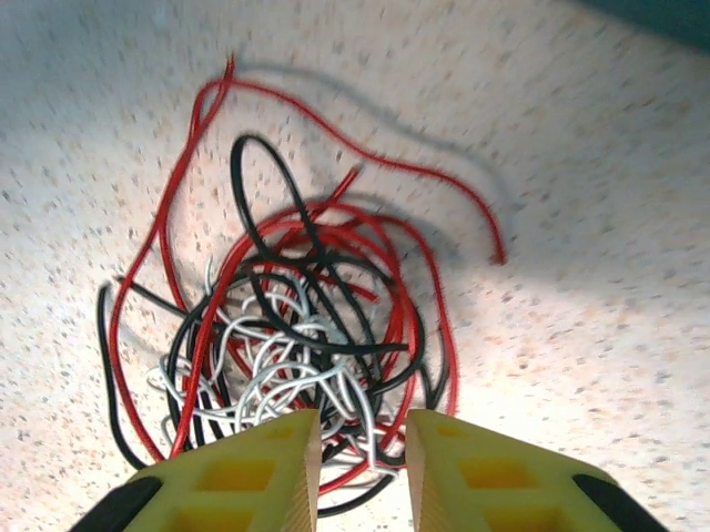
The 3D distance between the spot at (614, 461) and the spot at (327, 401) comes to 4.3 inches.
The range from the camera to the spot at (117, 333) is 8.0 inches.
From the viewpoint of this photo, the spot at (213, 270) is 7.5 inches away.
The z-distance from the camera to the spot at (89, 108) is 7.7 inches.
